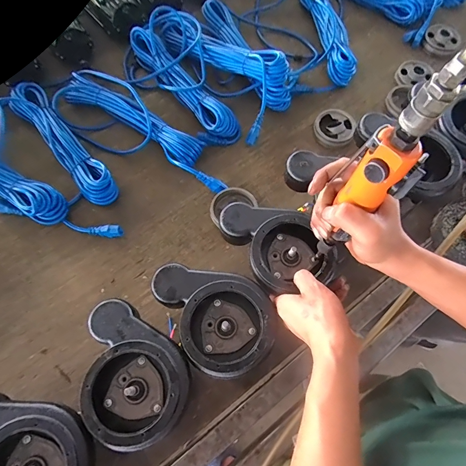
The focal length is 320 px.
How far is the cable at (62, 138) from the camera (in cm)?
67.3
